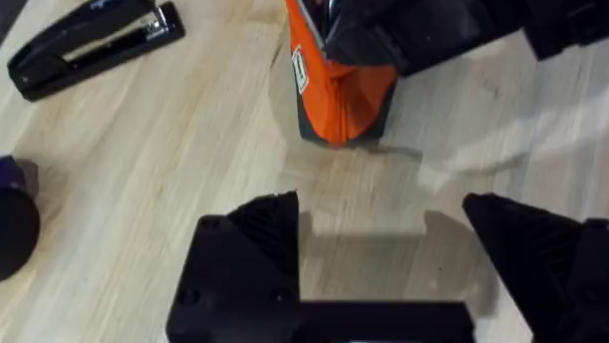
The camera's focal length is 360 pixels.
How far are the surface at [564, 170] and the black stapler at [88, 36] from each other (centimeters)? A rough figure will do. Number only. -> 45
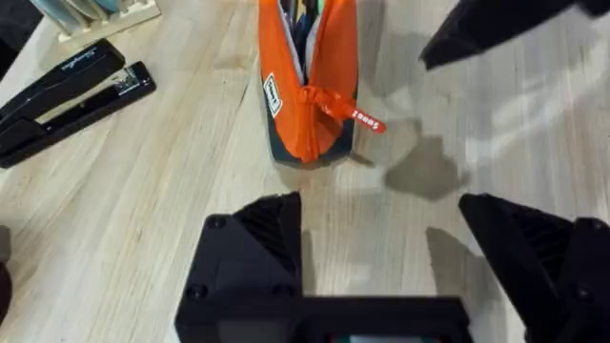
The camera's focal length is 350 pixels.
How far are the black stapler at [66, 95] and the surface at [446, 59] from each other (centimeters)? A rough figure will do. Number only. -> 36
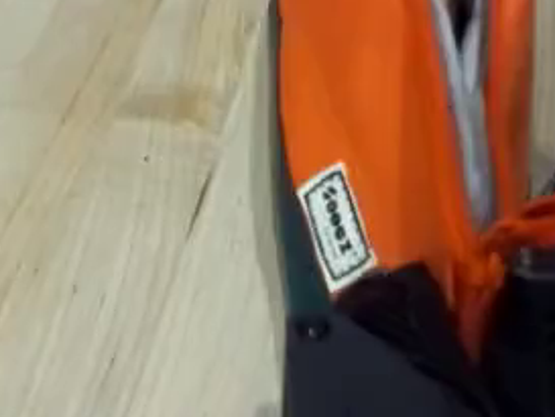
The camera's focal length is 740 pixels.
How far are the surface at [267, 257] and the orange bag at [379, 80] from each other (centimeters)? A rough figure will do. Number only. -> 10
